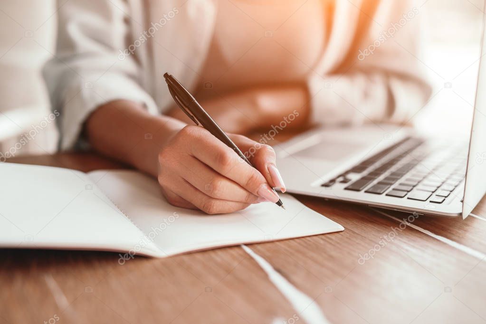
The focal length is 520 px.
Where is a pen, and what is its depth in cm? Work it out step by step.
Position in the image: (202, 116)
Endpoints: (164, 73), (284, 209)
Apparent size = sqrt((284 - 164)^2 + (209 - 73)^2) = 181 px
True size: about 13.5 cm
Depth = focal length * true size / apparent size = 520 * 13.5 / 181 = 38.8 cm
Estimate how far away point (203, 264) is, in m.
0.32
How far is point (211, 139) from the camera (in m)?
0.38
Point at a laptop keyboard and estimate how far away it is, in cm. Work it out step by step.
Position in the image: (407, 171)
Endpoints: (321, 185), (465, 166)
Apparent size = sqrt((465 - 321)^2 + (185 - 166)^2) = 145 px
True size: about 12.1 cm
Depth = focal length * true size / apparent size = 520 * 12.1 / 145 = 43.4 cm
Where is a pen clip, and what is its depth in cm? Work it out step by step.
Position in the image: (182, 106)
Endpoints: (168, 85), (197, 125)
Apparent size = sqrt((197 - 168)^2 + (125 - 85)^2) = 49 px
True size: about 3.7 cm
Depth = focal length * true size / apparent size = 520 * 3.7 / 49 = 39.3 cm
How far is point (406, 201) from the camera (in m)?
0.37
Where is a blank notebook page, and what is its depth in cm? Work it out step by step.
Position in the image: (203, 224)
Endpoints: (88, 174), (342, 229)
Apparent size = sqrt((342 - 88)^2 + (229 - 174)^2) = 260 px
True size: about 18.6 cm
Depth = focal length * true size / apparent size = 520 * 18.6 / 260 = 37.2 cm
